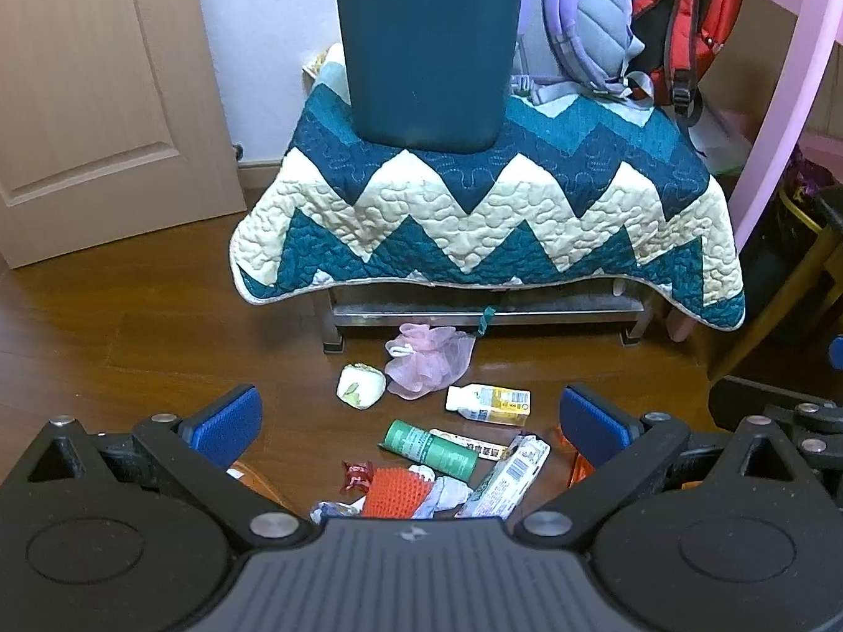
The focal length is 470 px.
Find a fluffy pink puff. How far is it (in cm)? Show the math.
Location: (430, 363)
Edges: (392, 359), (468, 366)
Apparent size = √((468 - 392)² + (366 - 359)²) = 76 px
Physical size ≈ 12.2 cm
Depth = focal length × physical size / apparent size = 470 × 12.2 / 76 = 75.4 cm
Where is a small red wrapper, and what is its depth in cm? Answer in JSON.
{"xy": [356, 473], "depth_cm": 63.6}
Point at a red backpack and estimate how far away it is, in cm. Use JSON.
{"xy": [685, 5], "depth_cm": 57.8}
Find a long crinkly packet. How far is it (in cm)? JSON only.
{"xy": [511, 478], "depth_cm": 59.9}
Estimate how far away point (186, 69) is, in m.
0.796
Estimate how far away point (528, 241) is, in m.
0.593
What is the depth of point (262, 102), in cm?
97.4
